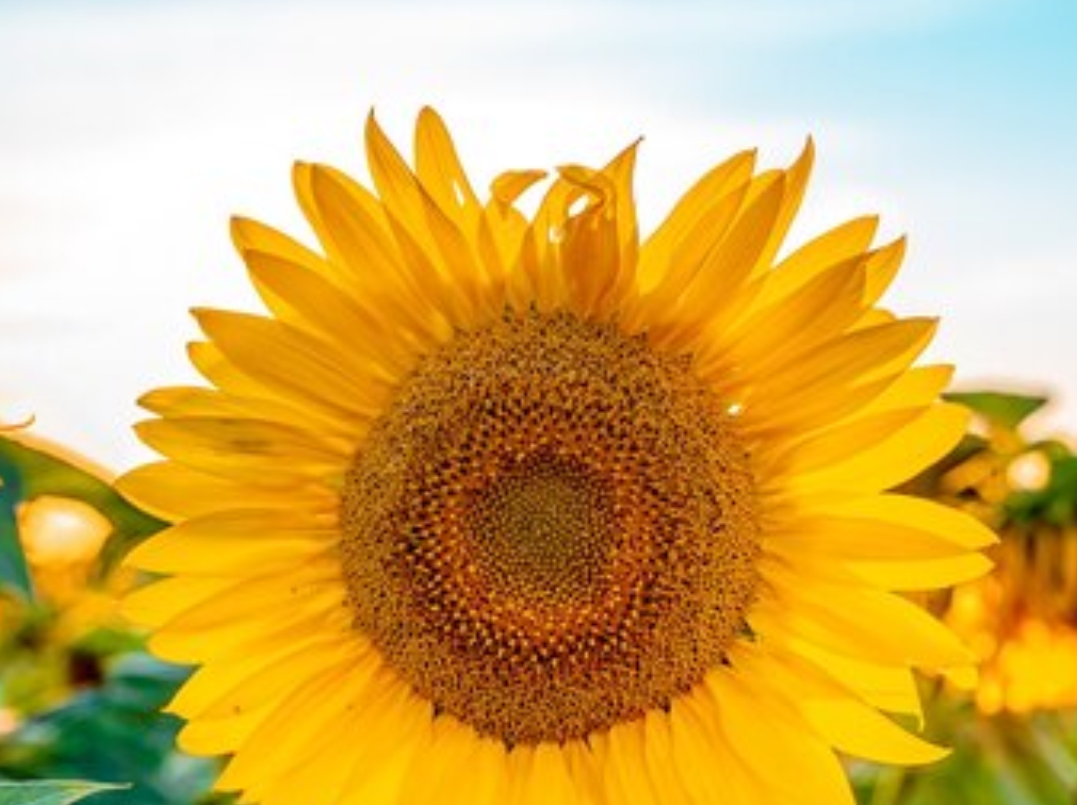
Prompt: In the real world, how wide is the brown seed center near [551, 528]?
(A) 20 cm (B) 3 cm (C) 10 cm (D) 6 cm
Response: (C)

